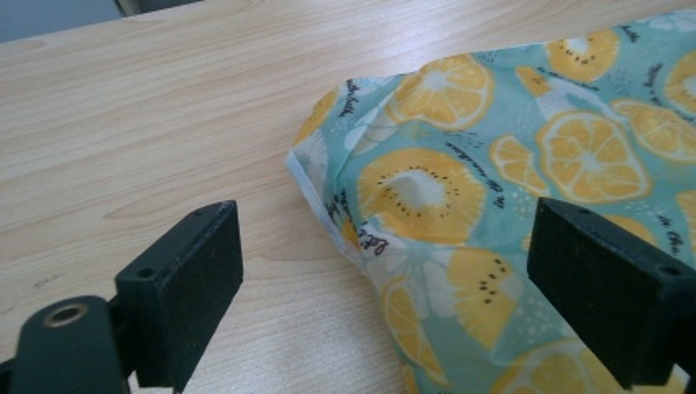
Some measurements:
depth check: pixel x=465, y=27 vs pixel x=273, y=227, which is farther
pixel x=465, y=27
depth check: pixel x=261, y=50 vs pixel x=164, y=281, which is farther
pixel x=261, y=50
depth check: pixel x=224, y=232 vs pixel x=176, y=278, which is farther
pixel x=224, y=232
